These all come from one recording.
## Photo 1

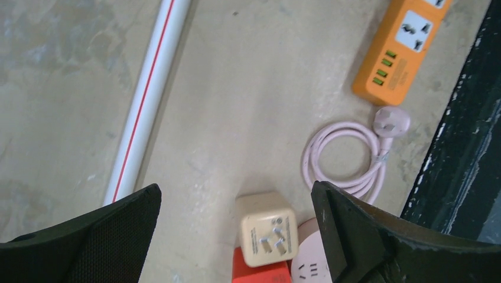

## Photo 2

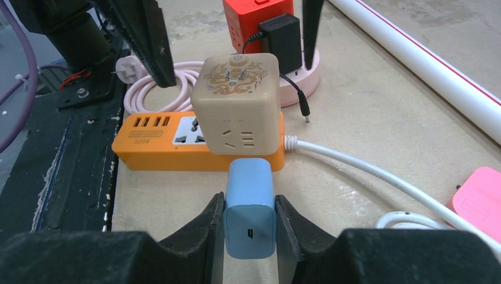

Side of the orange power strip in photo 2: left.
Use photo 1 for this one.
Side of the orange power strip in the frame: right.
